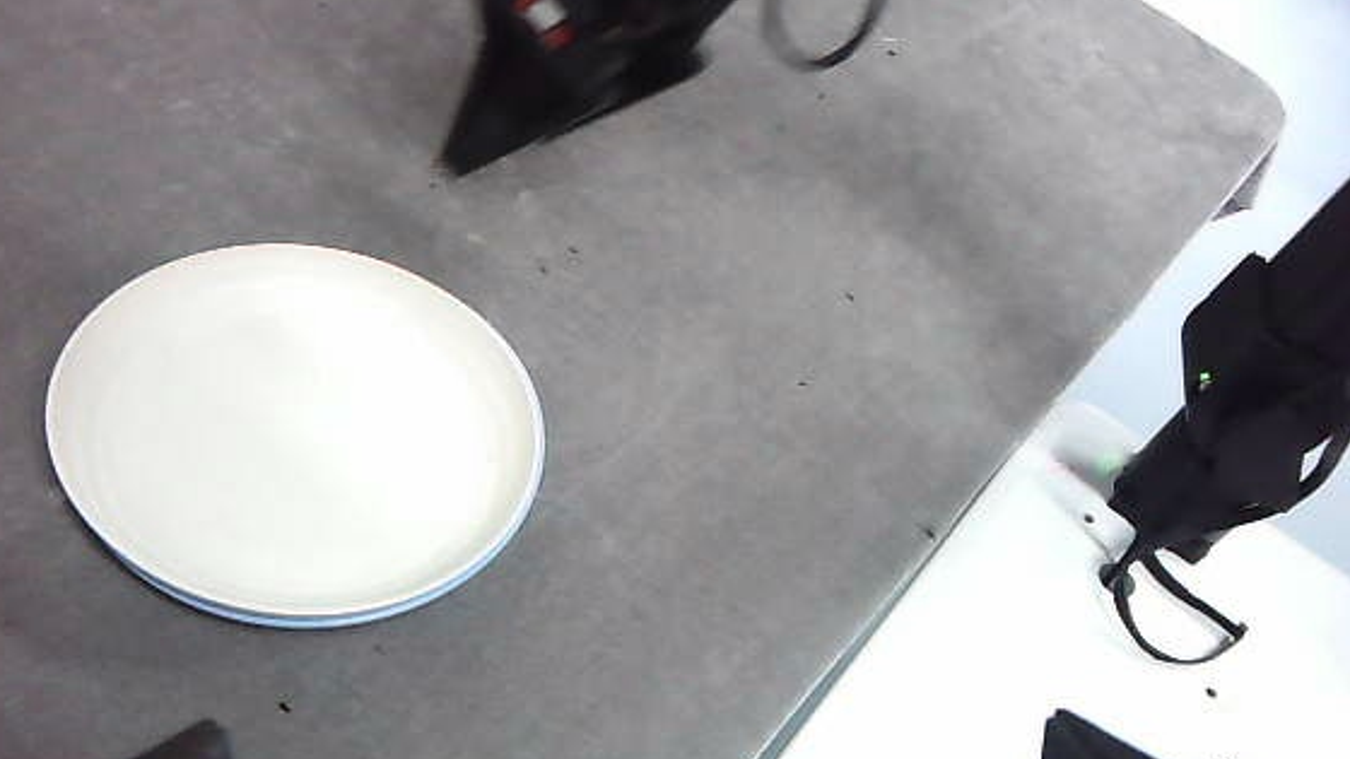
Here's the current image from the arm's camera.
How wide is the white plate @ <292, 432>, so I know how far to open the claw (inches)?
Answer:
around 8.3 in
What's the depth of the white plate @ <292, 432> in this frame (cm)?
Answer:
around 50.1 cm
